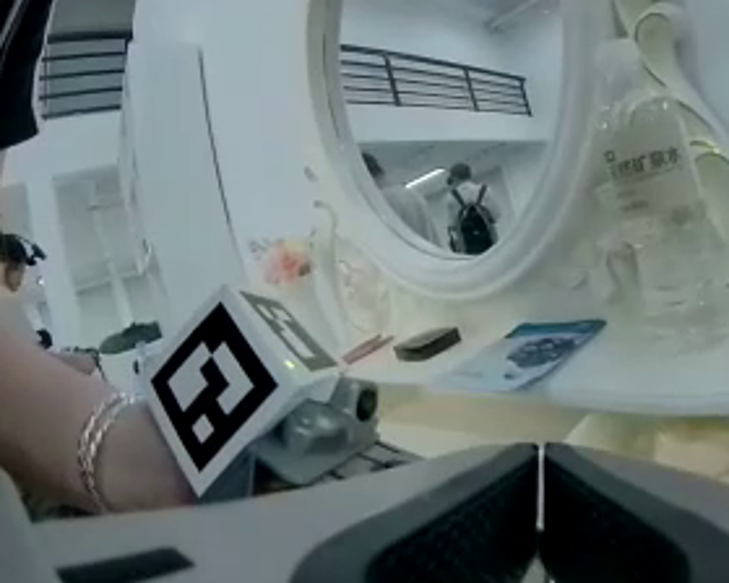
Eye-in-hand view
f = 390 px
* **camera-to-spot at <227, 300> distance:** 18.6 centimetres.
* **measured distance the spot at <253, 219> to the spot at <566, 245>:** 98.3 centimetres.
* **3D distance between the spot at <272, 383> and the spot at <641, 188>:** 22.9 centimetres.
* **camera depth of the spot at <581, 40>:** 25.6 centimetres.
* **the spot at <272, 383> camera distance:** 16.3 centimetres.
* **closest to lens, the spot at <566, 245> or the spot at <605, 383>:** The spot at <605, 383>.
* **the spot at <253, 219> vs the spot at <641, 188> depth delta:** 97.6 centimetres.
